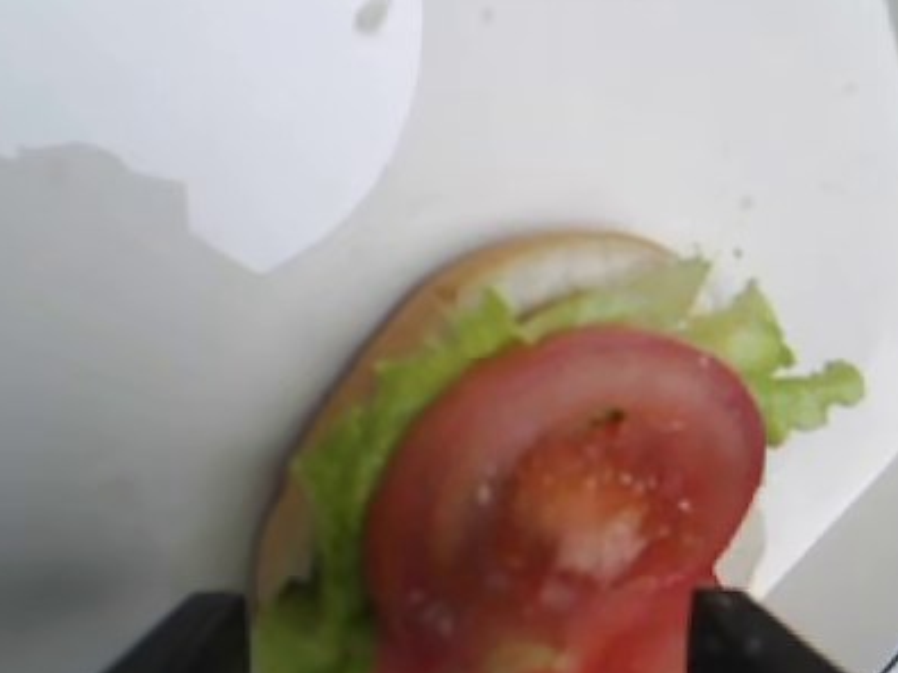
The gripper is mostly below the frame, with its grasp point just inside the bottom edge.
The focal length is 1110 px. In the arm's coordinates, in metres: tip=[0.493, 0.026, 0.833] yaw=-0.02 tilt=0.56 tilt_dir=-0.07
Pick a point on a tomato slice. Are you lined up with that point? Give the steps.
Tomato slice: at (561, 583)
Spot straight below the gripper: (383, 588)
Error right in the image ≈ 0.024 m
Error up in the image ≈ -0.006 m
Image right, in the arm's axes = (cos(yaw), sin(yaw)) = (cos(-0.02), sin(-0.02)) = (1.000, -0.020)
Image up, in the arm's axes = (-sin(yaw), cos(yaw)) = (0.020, 1.000)
Move = error right × image right + error up × image up = 0.024 × (1.000, -0.020) + (-0.006) × (0.020, 1.000) = (0.024, -0.006) m
Target = tip + move = (0.493, 0.026) + (0.024, -0.006) = (0.517, 0.020) m
Length of the move = √(0.024² + (-0.006)²) = 0.025 m
Lined up (within 0.02 m)? 0.025 ≥ 0.02, so no
